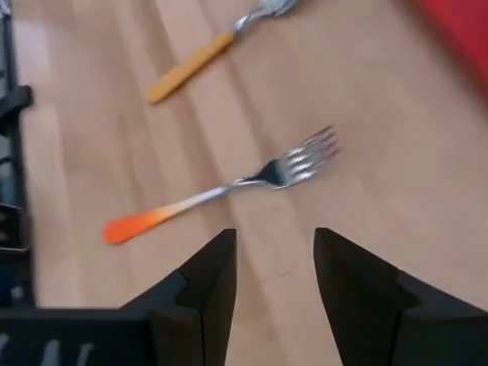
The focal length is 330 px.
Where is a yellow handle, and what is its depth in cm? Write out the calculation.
Location: (183, 71)
Endpoints: (148, 99), (232, 32)
Size in the image = √((232 - 148)² + (99 - 32)²) = 107 px
Real size ≈ 9.6 cm
Distance = focal length · real size / size in the image = 330 · 9.6 / 107 = 29.6 cm
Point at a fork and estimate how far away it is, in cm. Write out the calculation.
Location: (296, 167)
Endpoints: (109, 243), (335, 145)
Size in the image = √((335 - 109)² + (243 - 145)²) = 246 px
Real size ≈ 19.6 cm
Distance = focal length · real size / size in the image = 330 · 19.6 / 246 = 26.3 cm
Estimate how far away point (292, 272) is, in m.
0.224
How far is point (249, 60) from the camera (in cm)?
28.7
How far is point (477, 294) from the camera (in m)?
0.190
